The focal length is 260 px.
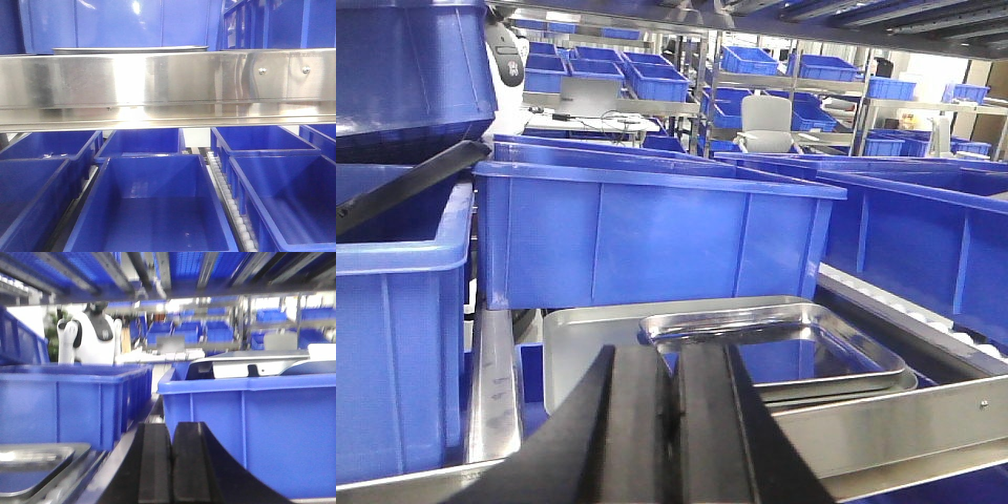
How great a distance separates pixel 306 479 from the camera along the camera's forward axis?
34.6 centimetres

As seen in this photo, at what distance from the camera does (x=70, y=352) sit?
1650 mm

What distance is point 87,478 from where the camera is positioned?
45.1cm

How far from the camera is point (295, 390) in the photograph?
32.7 centimetres

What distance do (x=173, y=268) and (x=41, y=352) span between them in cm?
67.5

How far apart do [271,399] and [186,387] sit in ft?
0.364

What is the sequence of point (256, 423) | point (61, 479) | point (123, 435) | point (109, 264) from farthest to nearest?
point (109, 264)
point (123, 435)
point (61, 479)
point (256, 423)

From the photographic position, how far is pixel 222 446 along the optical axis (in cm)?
9.8

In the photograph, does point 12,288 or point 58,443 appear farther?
point 12,288

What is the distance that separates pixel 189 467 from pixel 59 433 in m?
0.576

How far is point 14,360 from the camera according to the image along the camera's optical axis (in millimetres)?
950

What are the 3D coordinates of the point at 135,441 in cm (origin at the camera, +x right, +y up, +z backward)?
(-1.3, -2.9, -10.5)

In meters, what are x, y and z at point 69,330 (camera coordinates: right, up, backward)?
(-0.609, 0.248, -1.617)

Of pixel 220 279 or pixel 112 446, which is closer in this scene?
pixel 112 446

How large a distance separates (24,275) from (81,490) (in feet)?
2.446

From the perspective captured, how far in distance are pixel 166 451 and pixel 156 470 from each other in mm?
12

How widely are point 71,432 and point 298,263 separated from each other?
0.834 metres

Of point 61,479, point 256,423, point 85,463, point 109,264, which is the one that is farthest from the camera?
point 109,264

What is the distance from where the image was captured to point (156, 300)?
0.997 m

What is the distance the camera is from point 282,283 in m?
1.062

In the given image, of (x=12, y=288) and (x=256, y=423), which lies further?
(x=12, y=288)

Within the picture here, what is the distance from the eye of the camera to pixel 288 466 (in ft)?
1.140

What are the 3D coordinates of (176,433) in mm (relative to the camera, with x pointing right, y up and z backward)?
(4, -26, -106)
